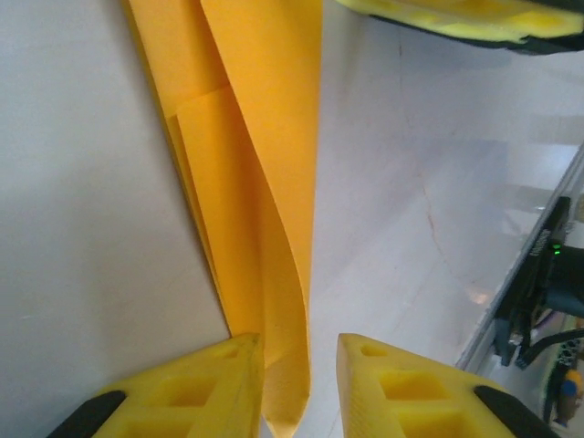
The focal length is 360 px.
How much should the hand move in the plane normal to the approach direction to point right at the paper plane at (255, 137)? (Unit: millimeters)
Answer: 9 mm left / 54 mm up
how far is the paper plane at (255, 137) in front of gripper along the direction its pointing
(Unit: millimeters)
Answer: 7 mm
